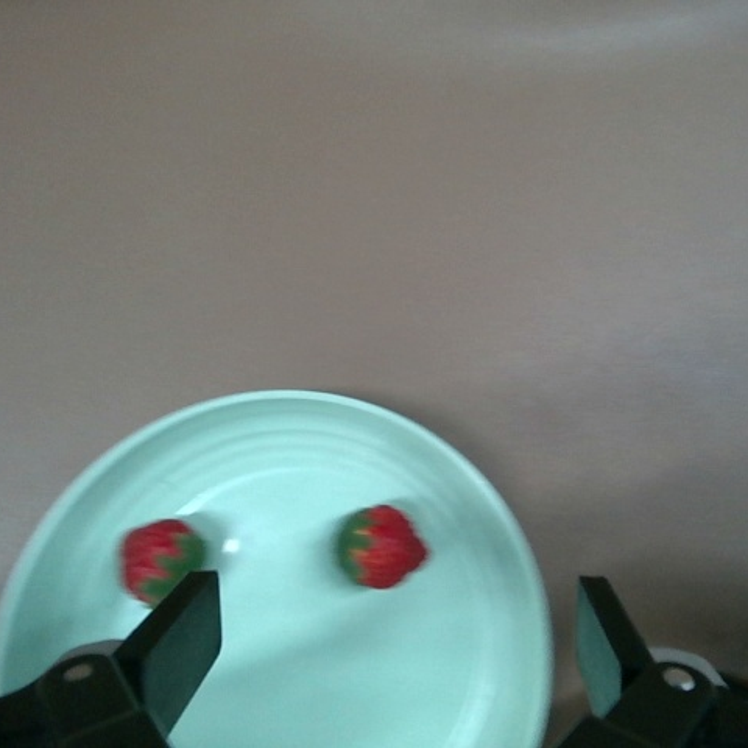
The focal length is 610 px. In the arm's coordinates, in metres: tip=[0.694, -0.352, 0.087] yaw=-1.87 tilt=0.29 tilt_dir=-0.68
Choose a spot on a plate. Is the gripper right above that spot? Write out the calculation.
Plate: at (292, 468)
Where the gripper would land: (391, 579)
Error right in the image ≈ -0.040 m
Error up in the image ≈ 0.042 m
Image right, in the arm's axes = (cos(yaw), sin(yaw)) = (cos(-1.87), sin(-1.87)) = (-0.295, -0.956)
Image up, in the arm's axes = (-sin(yaw), cos(yaw)) = (0.956, -0.295)
Move = error right · image right + error up · image up = -0.040 · (-0.295, -0.956) + 0.042 · (0.956, -0.295) = (0.052, 0.026) m
Target = tip + move = (0.694, -0.352) + (0.052, 0.026) = (0.746, -0.326) m
Distance to move = √(0.052² + 0.026²) = 0.058 m
Lined up (within 0.02 m)? 0.058 ≥ 0.02, so no
